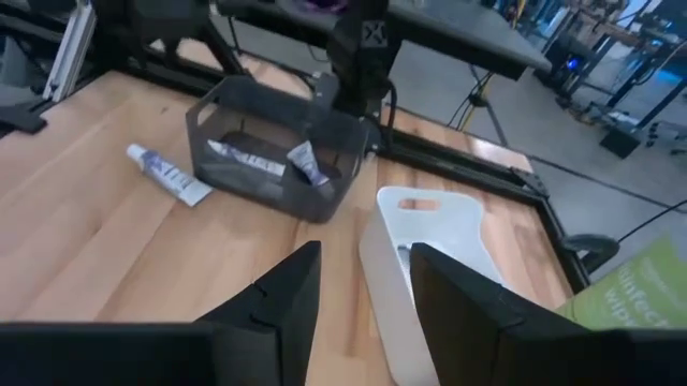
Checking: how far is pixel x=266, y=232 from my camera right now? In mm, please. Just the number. 393
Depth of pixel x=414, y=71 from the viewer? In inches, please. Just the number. 132.4
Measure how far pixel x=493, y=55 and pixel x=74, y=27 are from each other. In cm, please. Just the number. 79.6
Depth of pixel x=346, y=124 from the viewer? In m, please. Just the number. 0.489
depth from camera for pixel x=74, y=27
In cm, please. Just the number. 44.8
